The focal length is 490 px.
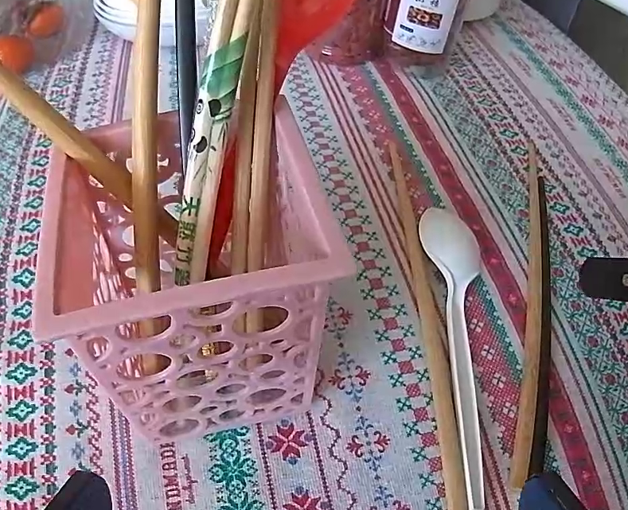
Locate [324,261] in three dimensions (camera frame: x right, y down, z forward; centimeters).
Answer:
(0.2, 0.1, 11.4)

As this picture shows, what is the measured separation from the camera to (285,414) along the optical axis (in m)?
0.185

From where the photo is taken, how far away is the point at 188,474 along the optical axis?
17.1 centimetres

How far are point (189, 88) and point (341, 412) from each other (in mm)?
135

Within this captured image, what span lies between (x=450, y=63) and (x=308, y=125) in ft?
0.513

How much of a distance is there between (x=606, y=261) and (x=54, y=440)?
0.250 metres

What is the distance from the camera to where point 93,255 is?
147 millimetres

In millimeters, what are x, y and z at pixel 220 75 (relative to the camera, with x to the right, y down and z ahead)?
(-25, -50, 128)

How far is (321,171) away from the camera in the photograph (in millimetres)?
277

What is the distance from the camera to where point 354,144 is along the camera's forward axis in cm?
29.5

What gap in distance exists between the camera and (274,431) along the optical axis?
18.5 centimetres

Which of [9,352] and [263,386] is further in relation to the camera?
[9,352]

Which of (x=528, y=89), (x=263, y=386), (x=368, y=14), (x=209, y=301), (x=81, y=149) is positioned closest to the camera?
(x=209, y=301)

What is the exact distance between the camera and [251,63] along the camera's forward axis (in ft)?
0.452

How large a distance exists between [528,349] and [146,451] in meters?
0.176

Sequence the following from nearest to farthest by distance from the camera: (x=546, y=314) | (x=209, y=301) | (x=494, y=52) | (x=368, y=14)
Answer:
(x=209, y=301) < (x=546, y=314) < (x=368, y=14) < (x=494, y=52)

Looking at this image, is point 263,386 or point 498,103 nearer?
point 263,386

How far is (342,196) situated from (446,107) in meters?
0.126

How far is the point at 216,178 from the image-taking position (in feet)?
0.464

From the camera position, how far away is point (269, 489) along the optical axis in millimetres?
170

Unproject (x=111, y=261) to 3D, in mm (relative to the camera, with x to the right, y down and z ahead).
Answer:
(-73, 0, 165)

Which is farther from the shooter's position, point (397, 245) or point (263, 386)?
point (397, 245)

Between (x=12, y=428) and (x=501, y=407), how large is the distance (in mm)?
218
